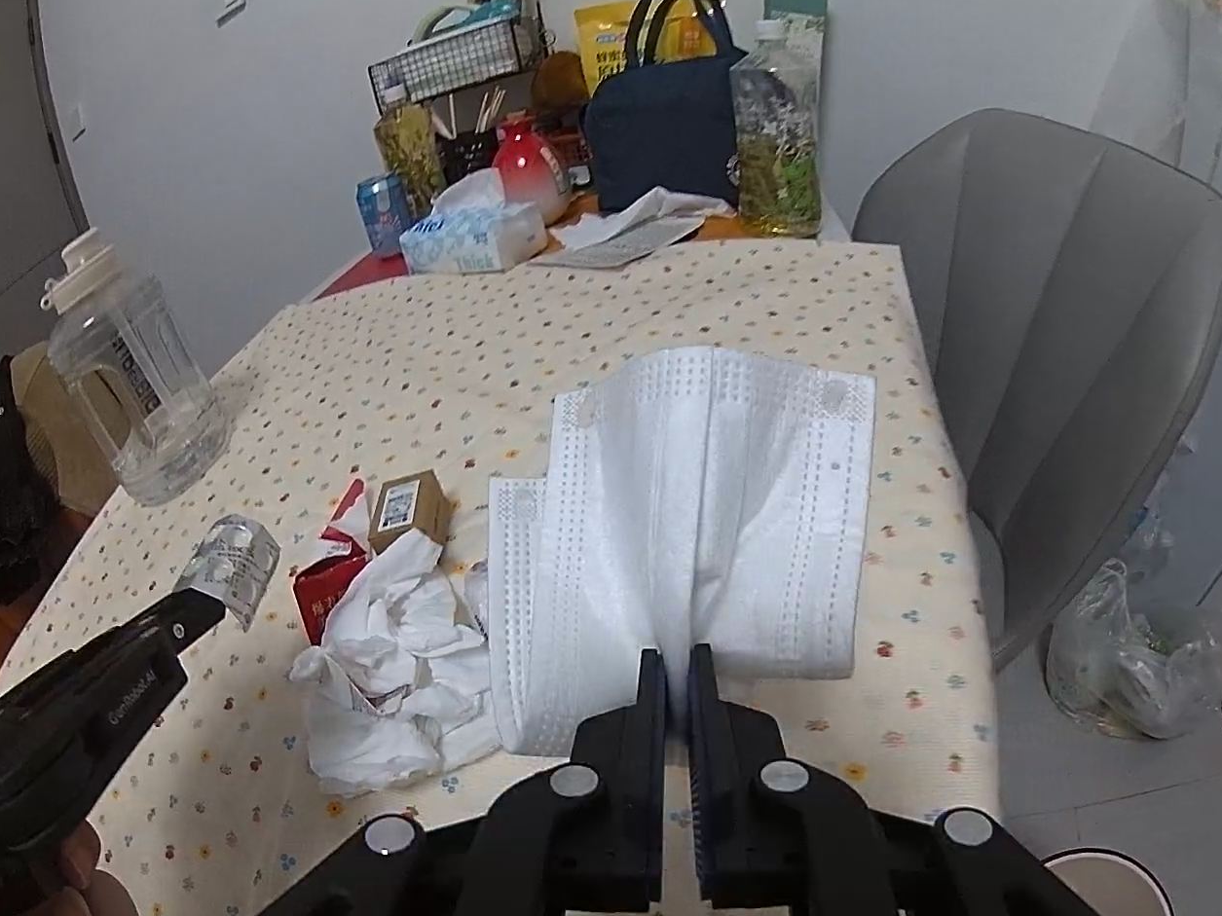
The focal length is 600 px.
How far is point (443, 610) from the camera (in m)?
0.249
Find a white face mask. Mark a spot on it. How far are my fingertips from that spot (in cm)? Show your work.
Where the fingertips would meet: pixel (671, 674), depth ~ 12.9 cm
White face mask: pixel (696, 506), depth ~ 12.7 cm
Forward = object depth - fingertip depth = 12.7 - 12.9 = -0.2 cm
Right of the fingertips ~ 0.5 cm
Down from the fingertips ~ -3.7 cm
Straight-line distance = sqrt(forward**2 + right**2 + down**2) = sqrt((-0.2)**2 + 0.5**2 + (-3.7)**2) = 3.7 cm
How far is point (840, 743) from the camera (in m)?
0.202
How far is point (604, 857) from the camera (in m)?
0.067
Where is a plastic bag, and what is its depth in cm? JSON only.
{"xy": [1124, 669], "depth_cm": 74.1}
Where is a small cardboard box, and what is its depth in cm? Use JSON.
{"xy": [410, 502], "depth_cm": 27.7}
